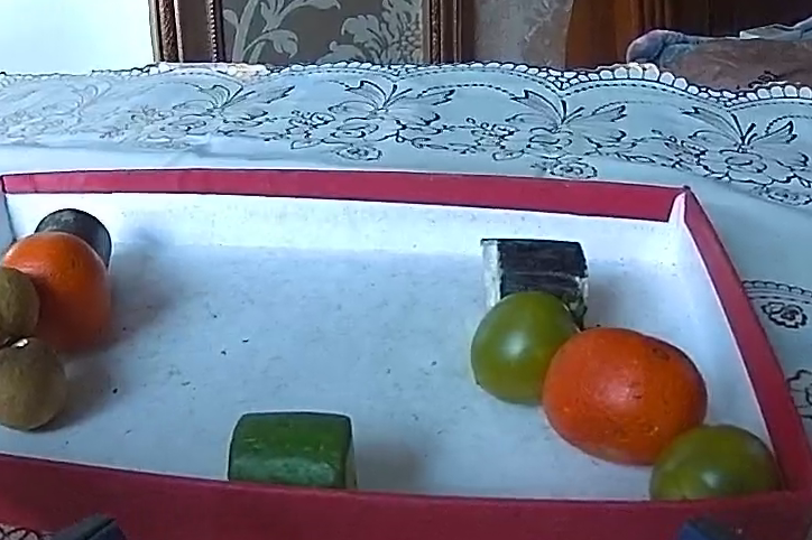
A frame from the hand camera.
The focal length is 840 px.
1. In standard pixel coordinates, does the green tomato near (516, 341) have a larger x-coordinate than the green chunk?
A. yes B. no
A
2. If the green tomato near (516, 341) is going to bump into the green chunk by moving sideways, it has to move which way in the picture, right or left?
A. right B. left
B
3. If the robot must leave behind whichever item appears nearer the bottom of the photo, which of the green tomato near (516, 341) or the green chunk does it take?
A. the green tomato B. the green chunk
A
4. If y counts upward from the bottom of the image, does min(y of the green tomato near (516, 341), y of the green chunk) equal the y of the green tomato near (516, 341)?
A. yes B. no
B
